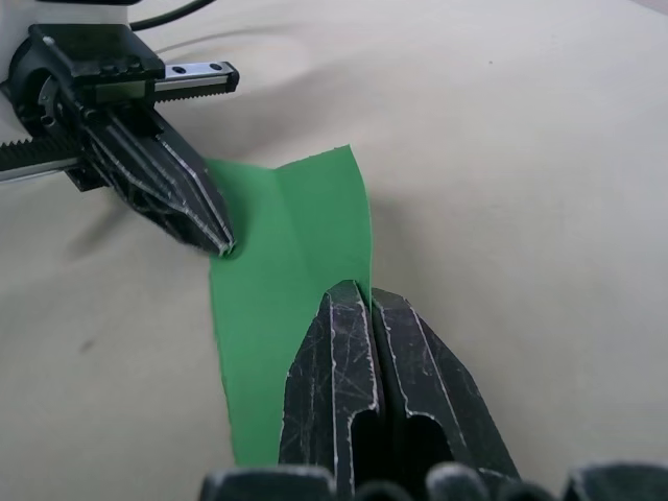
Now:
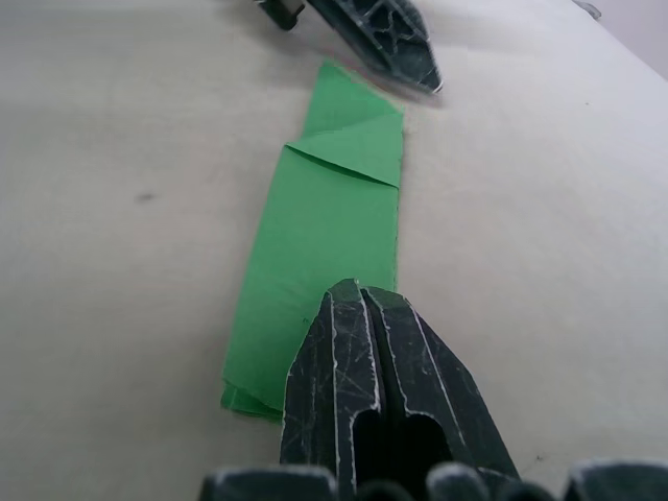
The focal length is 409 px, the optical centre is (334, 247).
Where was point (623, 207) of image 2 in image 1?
[521, 198]
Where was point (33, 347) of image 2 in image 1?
out of view
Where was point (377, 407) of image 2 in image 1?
on the gripper
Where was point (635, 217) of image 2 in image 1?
[533, 206]
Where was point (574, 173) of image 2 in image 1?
[468, 179]
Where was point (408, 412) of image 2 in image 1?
on the gripper
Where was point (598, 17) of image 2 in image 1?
out of view
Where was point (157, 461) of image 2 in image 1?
out of view
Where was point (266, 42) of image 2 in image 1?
hidden
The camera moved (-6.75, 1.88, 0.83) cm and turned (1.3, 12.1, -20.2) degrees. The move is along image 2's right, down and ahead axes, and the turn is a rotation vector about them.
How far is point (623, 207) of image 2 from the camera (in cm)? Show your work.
Same point in image 1: (521, 198)
Lens distortion: small
Without the rotation = (521, 198) rotated by (-1.3, -12.1, 20.2) degrees = (429, 259)
Disparity in x = 429 − 623 = -194 px
Pixels from centre = 429 − 334 = 95 px
Depth = (focal length × move right − pixels from centre × move ahead) ÷ disparity = (409 × (-6.75) − 95 × 0.83) ÷ (-194) = (-2760.75 − 78.85) ÷ (-194) = -2839.6 ÷ (-194) = 14.6 cm
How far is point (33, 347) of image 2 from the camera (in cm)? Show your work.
Same point in image 1: out of view, so can't triangulate
Depth by eye ≈ 8.0 cm
